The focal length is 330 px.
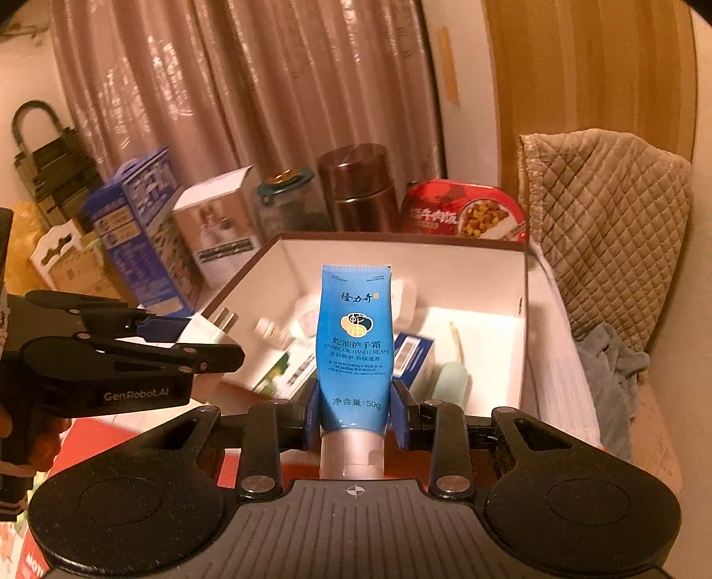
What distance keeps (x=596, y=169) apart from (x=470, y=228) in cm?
27.0

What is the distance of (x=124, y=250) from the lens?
0.44 meters

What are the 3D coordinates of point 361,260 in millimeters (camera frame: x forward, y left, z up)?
(439, -8, 63)

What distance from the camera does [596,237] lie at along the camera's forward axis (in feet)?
1.57

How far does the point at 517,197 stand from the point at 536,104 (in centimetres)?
18.0

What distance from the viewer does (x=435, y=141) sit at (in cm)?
120.5

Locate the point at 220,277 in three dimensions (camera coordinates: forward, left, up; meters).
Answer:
(0.582, 0.251, 0.058)

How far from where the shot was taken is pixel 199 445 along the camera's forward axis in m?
0.07

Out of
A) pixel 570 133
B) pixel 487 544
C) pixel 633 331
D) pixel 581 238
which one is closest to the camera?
pixel 487 544

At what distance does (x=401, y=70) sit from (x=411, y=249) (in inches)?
43.82

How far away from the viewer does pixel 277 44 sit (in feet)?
3.33

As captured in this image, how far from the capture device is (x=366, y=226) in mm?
485

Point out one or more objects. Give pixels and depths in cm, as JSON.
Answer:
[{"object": "white-lined brown box", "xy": [489, 286], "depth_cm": 38.6}, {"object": "blue hand cream tube", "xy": [355, 339], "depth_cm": 15.5}]

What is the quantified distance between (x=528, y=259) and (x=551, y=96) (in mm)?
288

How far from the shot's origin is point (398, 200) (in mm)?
513

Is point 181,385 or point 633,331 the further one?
point 633,331

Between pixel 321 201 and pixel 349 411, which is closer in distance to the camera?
pixel 349 411

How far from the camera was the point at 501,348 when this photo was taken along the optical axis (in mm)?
377
